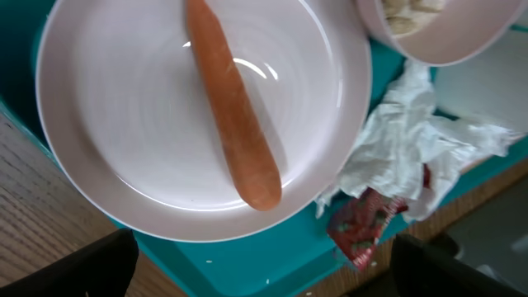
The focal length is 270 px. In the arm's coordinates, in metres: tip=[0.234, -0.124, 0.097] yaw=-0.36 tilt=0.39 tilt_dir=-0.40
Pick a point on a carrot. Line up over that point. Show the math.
Carrot: pixel (253, 170)
Where the gripper would land: (206, 136)
Error right in the image ≈ 0.023 m
Error up in the image ≈ -0.016 m
Image right, in the arm's axes = (cos(yaw), sin(yaw)) = (cos(-0.36), sin(-0.36)) = (0.936, -0.352)
Image up, in the arm's axes = (-sin(yaw), cos(yaw)) = (0.352, 0.936)
Move = error right × image right + error up × image up = 0.023 × (0.936, -0.352) + (-0.016) × (0.352, 0.936) = (0.016, -0.023) m
Goal = tip + move = (0.234, -0.124) + (0.016, -0.023) = (0.250, -0.147) m
Distance to move = √(0.016² + (-0.023)²) = 0.028 m
Lined up already (within 0.02 m)? 0.028 ≥ 0.02, so no
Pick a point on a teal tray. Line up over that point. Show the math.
Teal tray: pixel (289, 262)
Where the gripper would land: (206, 136)
Error right in the image ≈ 0.069 m
Error up in the image ≈ -0.150 m
Image right, in the arm's axes = (cos(yaw), sin(yaw)) = (cos(-0.36), sin(-0.36)) = (0.936, -0.352)
Image up, in the arm's axes = (-sin(yaw), cos(yaw)) = (0.352, 0.936)
Move = error right × image right + error up × image up = 0.069 × (0.936, -0.352) + (-0.150) × (0.352, 0.936) = (0.012, -0.165) m
Goal = tip + move = (0.234, -0.124) + (0.012, -0.165) = (0.246, -0.289) m
Distance to move = √(0.012² + (-0.165)²) = 0.165 m
Lined up already (within 0.02 m)? 0.165 ≥ 0.02, so no
